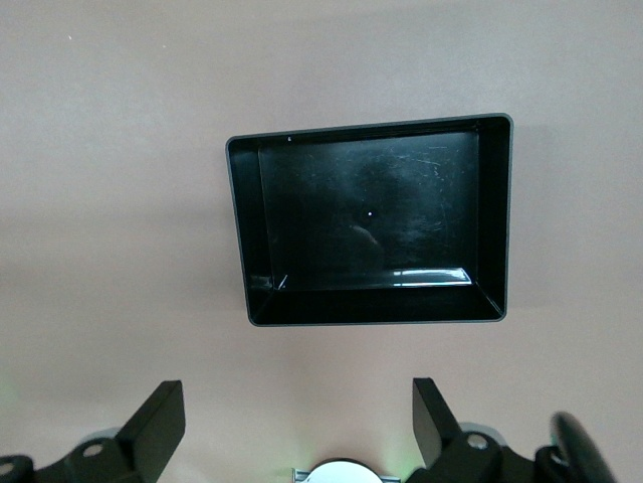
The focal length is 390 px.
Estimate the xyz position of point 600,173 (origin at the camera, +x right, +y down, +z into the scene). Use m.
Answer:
(0.356, -0.089, 0.496)

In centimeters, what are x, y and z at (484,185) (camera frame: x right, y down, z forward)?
(20.6, -7.4, 49.7)

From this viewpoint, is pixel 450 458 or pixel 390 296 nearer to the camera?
pixel 450 458

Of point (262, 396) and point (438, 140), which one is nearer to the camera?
point (438, 140)

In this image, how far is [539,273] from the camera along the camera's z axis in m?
0.54

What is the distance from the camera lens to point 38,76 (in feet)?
1.84

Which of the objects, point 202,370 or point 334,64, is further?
point 202,370

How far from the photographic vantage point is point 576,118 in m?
0.48

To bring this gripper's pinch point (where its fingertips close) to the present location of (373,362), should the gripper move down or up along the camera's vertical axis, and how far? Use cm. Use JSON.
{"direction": "down", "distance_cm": 12.8}

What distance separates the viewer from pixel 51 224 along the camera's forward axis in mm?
619

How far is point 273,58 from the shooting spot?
1.680ft

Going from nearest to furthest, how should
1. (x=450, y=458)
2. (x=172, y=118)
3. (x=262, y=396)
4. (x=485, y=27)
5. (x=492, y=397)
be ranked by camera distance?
(x=450, y=458) < (x=485, y=27) < (x=172, y=118) < (x=492, y=397) < (x=262, y=396)

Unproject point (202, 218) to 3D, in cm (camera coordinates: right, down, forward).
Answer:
(-18.3, -3.6, 58.4)

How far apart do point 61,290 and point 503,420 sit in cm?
75.0

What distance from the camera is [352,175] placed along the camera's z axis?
53.8 centimetres

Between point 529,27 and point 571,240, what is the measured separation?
0.910ft

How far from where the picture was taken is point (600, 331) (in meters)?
0.55

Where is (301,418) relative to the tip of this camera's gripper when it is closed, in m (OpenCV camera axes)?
(-0.026, 0.234, 0.488)

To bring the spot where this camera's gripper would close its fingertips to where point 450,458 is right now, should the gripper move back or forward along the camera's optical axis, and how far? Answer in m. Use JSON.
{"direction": "back", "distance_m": 0.066}

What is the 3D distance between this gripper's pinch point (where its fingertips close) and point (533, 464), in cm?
9.1

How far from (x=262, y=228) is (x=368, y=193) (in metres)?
0.16

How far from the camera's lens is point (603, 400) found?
1.882 ft

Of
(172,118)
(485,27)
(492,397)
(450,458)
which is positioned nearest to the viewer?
(450,458)

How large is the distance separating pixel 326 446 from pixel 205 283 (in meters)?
0.34

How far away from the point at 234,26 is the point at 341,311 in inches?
15.74

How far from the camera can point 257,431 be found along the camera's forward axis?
0.67 metres

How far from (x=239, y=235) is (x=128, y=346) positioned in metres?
0.35
